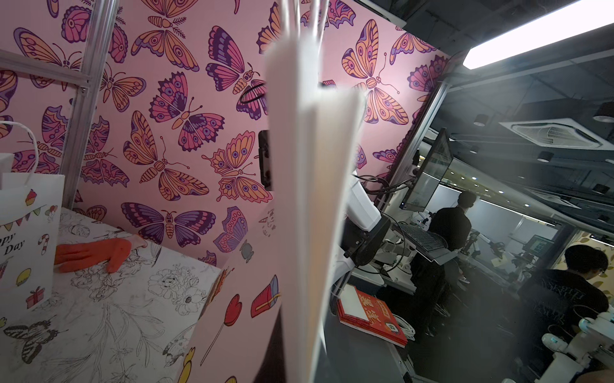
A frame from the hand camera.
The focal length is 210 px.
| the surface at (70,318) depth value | 442 mm |
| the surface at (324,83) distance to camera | 681 mm |
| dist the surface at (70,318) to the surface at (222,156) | 495 mm |
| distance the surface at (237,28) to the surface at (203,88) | 195 mm |
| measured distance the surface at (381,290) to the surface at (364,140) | 872 mm |
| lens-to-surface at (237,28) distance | 640 mm |
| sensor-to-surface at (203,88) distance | 671 mm |
